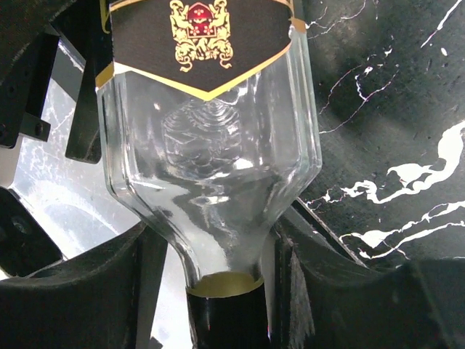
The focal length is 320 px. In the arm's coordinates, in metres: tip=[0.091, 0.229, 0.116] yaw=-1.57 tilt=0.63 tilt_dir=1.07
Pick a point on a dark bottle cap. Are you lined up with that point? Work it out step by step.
Dark bottle cap: pixel (227, 308)
Going straight down, the gripper lands at: (298, 132)
Offset right in the picture ≈ 0.031 m (as if seen from straight overhead; perspective puts the point's pixel left of the landing spot)
Offset up in the picture ≈ -0.001 m
Picture right, in the arm's axes = (cos(yaw), sin(yaw)) = (cos(-1.57), sin(-1.57)) = (0.001, -1.000)
Picture up, in the arm's axes = (-sin(yaw), cos(yaw)) = (1.000, 0.001)
Move = offset right · picture right + offset up · picture up = 0.031 · (0.001, -1.000) + (-0.001) · (1.000, 0.001) = (-0.001, -0.031) m
New position = tip + move = (0.091, 0.229) + (-0.001, -0.031) = (0.090, 0.198) m
Length of the move = √((-0.001)² + (-0.031)²) = 0.031 m
Lined up (within 0.02 m)? 0.031 ≥ 0.02, so no
